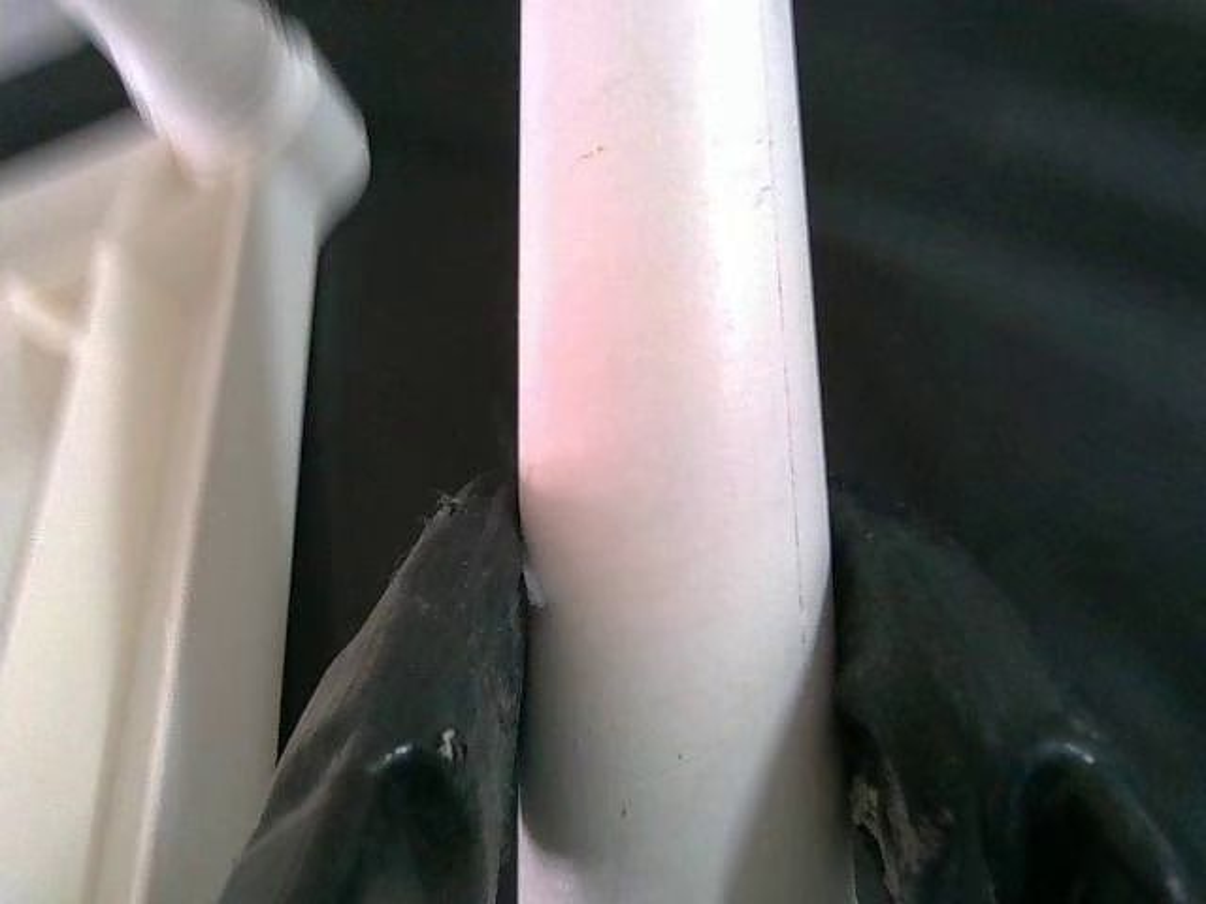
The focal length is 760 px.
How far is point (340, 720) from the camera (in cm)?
6.1
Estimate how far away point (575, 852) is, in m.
0.074
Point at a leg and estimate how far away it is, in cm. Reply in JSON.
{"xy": [660, 434], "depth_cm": 7.7}
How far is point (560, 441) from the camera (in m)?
0.082
